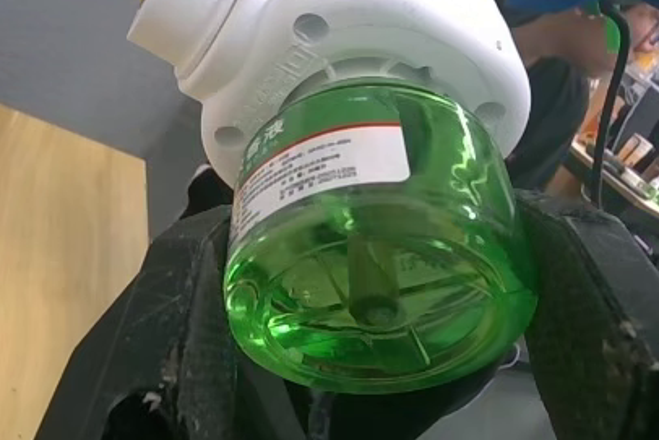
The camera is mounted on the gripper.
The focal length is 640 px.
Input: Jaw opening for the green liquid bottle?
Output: ~3.8 cm
